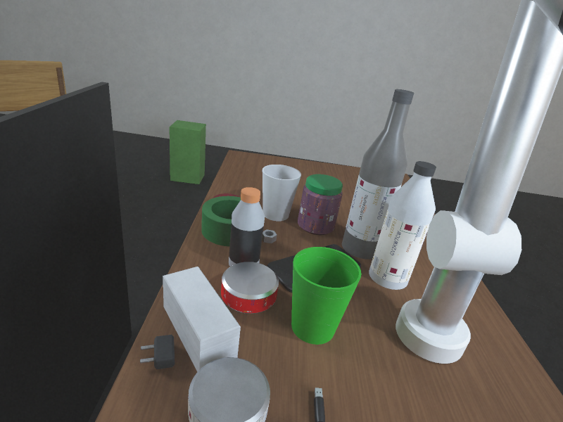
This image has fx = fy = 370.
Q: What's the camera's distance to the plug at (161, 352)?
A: roughly 43.1 centimetres
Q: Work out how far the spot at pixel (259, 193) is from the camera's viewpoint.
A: roughly 56.5 centimetres
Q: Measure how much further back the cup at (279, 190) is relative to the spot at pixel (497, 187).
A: roughly 32.8 centimetres
